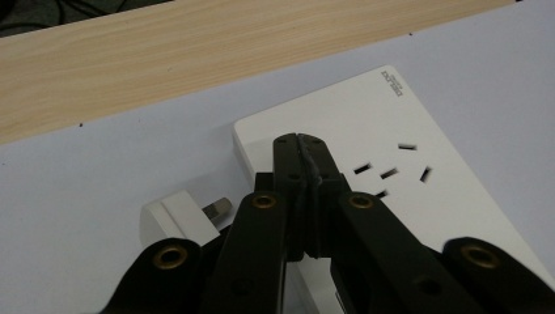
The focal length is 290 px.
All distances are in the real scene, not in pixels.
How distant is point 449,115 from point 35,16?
104.5cm

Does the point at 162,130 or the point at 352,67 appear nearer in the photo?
the point at 162,130

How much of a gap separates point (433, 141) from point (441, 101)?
0.053 meters

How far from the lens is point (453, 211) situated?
112 mm

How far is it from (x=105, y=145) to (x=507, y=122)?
0.217 m

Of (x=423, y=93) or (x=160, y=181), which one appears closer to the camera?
(x=160, y=181)

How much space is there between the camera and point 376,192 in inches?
4.47

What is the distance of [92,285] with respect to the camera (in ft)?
0.384

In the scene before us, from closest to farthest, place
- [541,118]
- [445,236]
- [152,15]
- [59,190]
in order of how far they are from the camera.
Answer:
[445,236], [59,190], [541,118], [152,15]

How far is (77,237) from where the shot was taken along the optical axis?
0.406 ft

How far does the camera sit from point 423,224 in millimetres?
110

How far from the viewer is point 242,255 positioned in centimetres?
5.6

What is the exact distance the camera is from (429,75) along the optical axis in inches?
6.67

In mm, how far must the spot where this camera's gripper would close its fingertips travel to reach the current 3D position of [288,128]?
22

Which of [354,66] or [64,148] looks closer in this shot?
[64,148]

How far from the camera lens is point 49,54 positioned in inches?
7.06

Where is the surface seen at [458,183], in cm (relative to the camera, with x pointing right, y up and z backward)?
(7.5, -1.1, -11.7)

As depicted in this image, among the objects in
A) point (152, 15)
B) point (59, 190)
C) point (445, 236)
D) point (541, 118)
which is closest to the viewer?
point (445, 236)

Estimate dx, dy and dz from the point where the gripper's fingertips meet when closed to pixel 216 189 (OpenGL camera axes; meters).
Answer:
(-0.039, -0.008, -0.022)

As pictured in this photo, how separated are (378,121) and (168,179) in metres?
0.102

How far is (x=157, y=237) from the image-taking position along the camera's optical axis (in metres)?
0.096

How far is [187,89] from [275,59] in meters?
0.062

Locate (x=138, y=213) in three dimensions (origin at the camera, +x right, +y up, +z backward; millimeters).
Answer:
(-64, -26, -129)

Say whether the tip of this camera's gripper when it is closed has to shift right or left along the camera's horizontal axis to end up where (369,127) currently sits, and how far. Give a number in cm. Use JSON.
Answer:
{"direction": "right", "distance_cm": 3.1}

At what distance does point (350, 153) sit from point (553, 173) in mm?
119

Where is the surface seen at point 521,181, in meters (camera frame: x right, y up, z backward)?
(0.126, -0.012, -0.146)

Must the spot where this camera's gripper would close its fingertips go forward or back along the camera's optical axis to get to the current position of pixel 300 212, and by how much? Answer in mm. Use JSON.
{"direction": "back", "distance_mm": 33}
